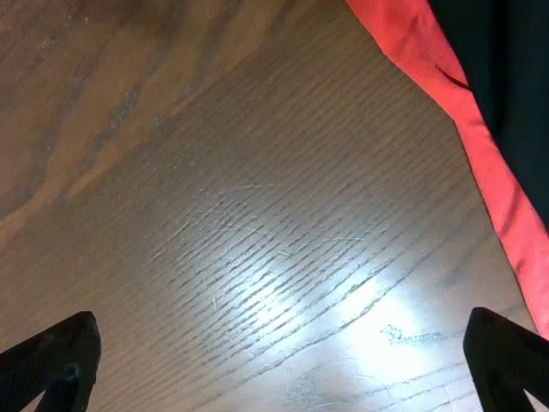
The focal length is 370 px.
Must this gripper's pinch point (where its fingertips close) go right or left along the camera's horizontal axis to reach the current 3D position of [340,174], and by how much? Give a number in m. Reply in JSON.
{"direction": "right", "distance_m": 0.036}

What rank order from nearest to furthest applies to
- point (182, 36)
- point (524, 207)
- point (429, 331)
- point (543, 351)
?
point (543, 351), point (182, 36), point (524, 207), point (429, 331)

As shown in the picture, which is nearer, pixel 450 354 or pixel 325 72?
pixel 325 72

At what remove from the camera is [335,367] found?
250 millimetres

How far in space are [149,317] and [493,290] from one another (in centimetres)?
21.9

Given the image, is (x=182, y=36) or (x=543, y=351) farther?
(x=182, y=36)

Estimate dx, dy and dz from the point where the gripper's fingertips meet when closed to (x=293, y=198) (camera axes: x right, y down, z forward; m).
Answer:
(0.010, -0.039, 0.117)

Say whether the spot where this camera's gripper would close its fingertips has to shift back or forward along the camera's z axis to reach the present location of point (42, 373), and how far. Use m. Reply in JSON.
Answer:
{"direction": "back", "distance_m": 0.020}

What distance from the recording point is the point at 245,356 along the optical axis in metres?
0.247

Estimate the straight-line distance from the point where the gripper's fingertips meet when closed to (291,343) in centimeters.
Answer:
15.9

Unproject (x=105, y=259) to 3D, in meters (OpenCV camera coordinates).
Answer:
(-0.101, 0.032, 0.224)

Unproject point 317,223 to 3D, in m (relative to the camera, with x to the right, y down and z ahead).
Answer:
(0.025, 0.010, 0.216)

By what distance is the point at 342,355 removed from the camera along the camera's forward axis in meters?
0.246

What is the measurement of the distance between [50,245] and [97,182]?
0.169ft

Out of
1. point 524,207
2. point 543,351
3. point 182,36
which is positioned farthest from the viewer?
point 524,207

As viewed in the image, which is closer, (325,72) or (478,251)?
(325,72)

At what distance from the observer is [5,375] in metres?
0.065

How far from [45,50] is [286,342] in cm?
21.6

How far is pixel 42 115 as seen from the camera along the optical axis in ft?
0.646

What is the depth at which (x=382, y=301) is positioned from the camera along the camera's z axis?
0.766 feet

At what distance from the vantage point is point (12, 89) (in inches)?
7.59

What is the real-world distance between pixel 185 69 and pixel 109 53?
39 millimetres

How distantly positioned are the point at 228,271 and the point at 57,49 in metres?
0.149

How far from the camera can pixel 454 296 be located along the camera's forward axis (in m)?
0.232

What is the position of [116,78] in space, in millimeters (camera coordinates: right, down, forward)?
(-81, -66, 191)

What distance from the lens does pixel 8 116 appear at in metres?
0.197

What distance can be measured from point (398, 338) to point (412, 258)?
58 mm
